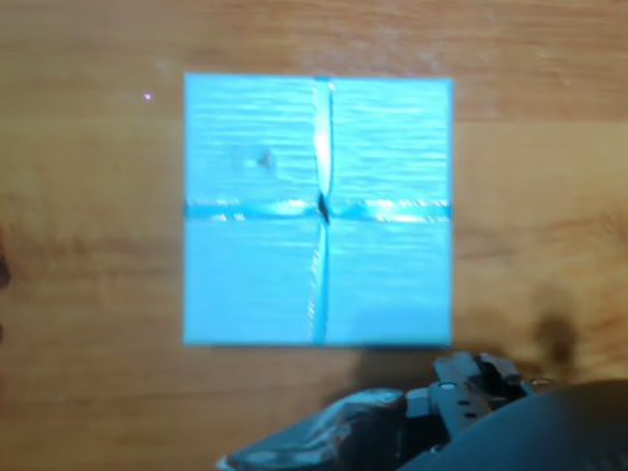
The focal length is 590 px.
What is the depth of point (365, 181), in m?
0.331
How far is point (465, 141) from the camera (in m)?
0.408
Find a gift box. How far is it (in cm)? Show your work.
Pixel: (317, 151)
Endpoints: (317, 344), (318, 77)
Apparent size = √((318 - 317)² + (344 - 77)²) = 267 px
Real size ≈ 14.9 cm
Depth = focal length · real size / apparent size = 590 · 14.9 / 267 = 32.9 cm
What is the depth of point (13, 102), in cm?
40.8
